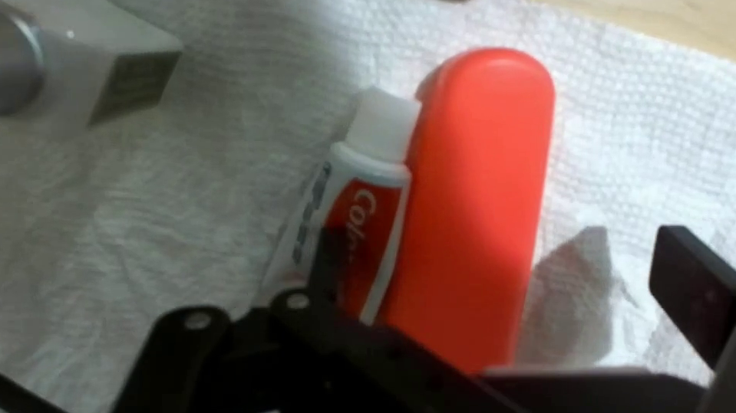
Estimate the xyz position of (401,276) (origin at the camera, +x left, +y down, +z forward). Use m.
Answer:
(-0.010, 0.021, 0.168)

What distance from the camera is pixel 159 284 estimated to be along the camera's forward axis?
0.18 m

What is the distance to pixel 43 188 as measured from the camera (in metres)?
0.17

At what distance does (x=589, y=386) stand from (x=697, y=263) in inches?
2.43

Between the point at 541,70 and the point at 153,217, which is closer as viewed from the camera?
the point at 541,70

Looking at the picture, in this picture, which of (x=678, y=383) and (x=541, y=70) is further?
(x=541, y=70)

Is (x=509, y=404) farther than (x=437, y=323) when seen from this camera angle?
No

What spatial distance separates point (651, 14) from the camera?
0.16 metres

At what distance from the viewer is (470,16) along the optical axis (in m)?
0.16

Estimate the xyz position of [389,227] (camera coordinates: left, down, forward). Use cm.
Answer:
(-0.6, 0.6, 16.1)

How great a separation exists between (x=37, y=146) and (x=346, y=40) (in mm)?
95

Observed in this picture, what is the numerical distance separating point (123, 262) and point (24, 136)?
0.05 meters

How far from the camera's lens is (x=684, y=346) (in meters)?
0.19

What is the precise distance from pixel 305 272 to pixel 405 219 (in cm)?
3.5

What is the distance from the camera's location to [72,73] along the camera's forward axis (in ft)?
0.37

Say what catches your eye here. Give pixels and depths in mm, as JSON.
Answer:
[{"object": "toothpaste tube", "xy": [356, 222], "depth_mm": 159}, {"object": "small white bottle", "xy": [87, 49], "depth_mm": 114}]

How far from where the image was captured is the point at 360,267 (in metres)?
0.17

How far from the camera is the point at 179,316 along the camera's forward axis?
4.28 inches
